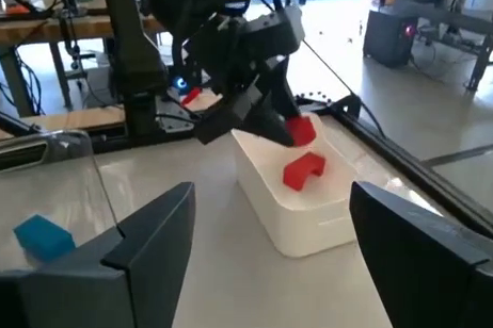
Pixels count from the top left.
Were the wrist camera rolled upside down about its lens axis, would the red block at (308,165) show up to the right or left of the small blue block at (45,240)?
left

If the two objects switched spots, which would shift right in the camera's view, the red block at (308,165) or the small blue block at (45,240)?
the small blue block

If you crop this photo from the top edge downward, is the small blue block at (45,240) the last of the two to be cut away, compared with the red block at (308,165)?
yes

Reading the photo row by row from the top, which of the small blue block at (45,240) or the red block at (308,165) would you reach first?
the red block

